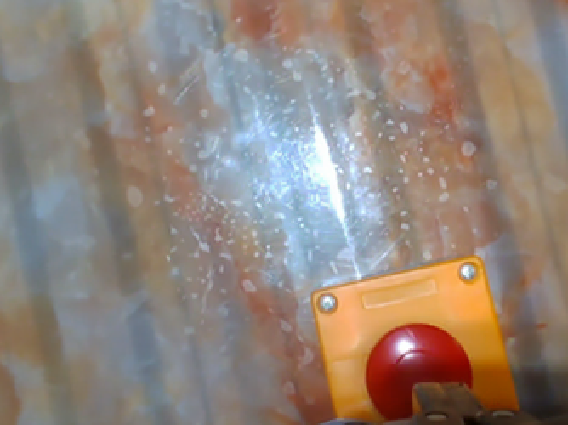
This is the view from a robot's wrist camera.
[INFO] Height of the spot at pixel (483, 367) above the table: 6.8 centimeters
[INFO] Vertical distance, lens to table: 37.6 centimeters
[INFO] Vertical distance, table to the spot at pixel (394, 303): 6.6 centimeters
